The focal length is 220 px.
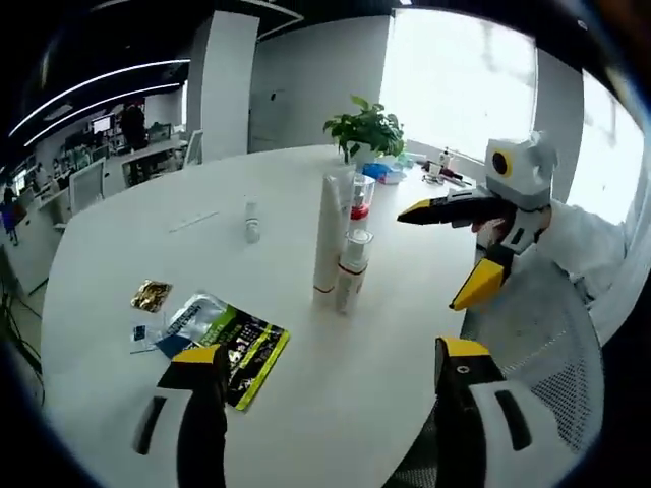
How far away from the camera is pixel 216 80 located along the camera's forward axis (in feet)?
6.091

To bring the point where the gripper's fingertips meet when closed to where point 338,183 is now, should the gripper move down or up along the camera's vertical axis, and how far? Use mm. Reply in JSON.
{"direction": "up", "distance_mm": 108}

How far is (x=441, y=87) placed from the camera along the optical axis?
5.385 feet

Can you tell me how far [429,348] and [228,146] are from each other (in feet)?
10.348

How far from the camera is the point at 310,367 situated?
0.707ft

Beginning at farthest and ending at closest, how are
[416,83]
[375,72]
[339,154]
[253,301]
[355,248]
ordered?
[375,72] > [416,83] > [339,154] > [253,301] > [355,248]

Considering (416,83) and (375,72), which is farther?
(375,72)

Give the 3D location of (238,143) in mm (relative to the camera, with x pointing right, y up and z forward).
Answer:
(-1299, 1422, 2647)

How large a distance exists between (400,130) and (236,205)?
0.913 meters

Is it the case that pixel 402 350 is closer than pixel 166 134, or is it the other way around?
pixel 402 350

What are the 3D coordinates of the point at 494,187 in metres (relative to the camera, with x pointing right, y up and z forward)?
(0.181, 0.061, 0.178)

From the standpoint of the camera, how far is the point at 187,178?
0.709 metres

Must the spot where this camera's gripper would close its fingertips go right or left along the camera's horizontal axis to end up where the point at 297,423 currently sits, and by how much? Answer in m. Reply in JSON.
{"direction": "left", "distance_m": 0.029}

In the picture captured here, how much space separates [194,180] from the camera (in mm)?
687

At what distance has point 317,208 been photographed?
55.4 cm

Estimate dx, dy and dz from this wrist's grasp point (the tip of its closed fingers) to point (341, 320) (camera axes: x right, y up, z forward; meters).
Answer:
(0.019, -0.054, 0.153)

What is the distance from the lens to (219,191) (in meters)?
0.604

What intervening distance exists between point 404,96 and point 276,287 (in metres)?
2.578

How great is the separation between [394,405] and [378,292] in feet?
0.593

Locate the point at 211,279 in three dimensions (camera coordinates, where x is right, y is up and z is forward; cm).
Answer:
(-19.1, -5.8, 30.7)

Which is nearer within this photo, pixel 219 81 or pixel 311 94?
pixel 219 81

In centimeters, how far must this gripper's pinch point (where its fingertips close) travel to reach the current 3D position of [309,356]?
13.4

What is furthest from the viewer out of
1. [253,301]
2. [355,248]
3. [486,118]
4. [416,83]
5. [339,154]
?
[416,83]

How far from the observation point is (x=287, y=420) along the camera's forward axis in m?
0.158

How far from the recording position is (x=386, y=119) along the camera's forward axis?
0.922 metres

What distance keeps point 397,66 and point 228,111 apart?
2220 millimetres

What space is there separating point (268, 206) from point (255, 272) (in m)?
0.254
